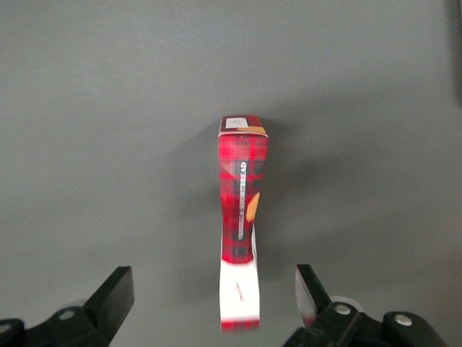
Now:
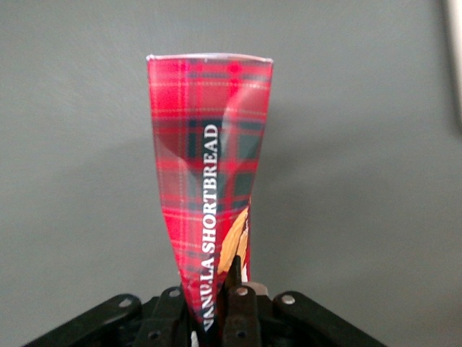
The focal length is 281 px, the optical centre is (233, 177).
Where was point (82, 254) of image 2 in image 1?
[118, 221]
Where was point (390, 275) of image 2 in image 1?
[393, 235]
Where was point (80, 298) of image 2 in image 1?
[118, 258]
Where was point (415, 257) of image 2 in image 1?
[417, 219]
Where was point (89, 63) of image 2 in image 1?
[114, 50]
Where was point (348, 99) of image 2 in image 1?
[356, 73]
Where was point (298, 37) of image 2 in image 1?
[307, 14]
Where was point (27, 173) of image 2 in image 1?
[67, 152]
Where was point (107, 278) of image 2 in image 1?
[140, 242]
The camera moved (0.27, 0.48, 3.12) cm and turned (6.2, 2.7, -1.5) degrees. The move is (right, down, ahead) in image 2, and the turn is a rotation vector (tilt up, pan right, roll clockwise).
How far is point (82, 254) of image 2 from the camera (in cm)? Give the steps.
In image 1: (118, 221)
Lens distortion: small
With the camera's turn undone = (118, 221) rotated by (-6.2, -2.7, 1.5) degrees = (98, 251)
Disparity in x = 98 - 82 = 16 px
Pixels from centre = 98 - 233 = -135 px
Depth = (focal length * move right - pixels from centre * move ahead) / disparity = (281 * 0.27 - (-135) * 3.12) / 16 = (75.87 - (-421.2)) / 16 = 497.07 / 16 = 31.1 cm
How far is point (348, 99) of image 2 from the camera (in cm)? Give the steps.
In image 1: (356, 73)
Lens distortion: small
With the camera's turn undone = (356, 73) rotated by (-6.2, -2.7, 1.5) degrees = (339, 111)
Disparity in y = 111 - 99 = 12 px
Pixels from centre = 111 - 177 = -66 px
Depth = (focal length * move down - pixels from centre * move ahead) / disparity = (281 * 0.48 - (-66) * 3.12) / 12 = (134.88 - (-205.92)) / 12 = 340.8 / 12 = 28.4 cm
